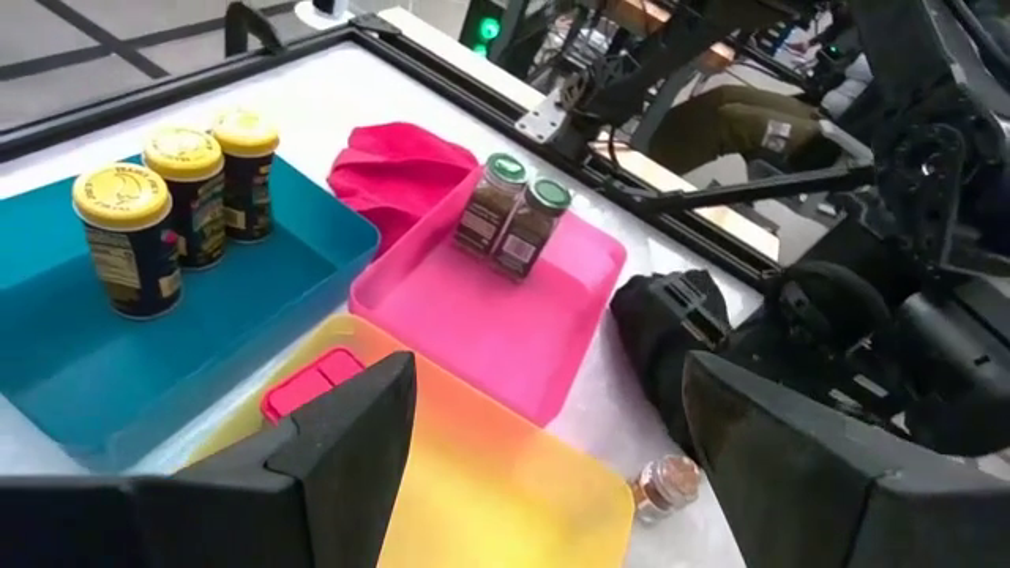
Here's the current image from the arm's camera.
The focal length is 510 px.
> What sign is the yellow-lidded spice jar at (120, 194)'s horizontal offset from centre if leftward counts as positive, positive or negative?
positive
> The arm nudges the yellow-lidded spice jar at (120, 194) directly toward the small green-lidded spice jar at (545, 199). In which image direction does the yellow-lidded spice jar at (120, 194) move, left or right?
right
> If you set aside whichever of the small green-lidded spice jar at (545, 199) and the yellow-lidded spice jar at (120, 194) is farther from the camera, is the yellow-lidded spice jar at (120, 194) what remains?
yes
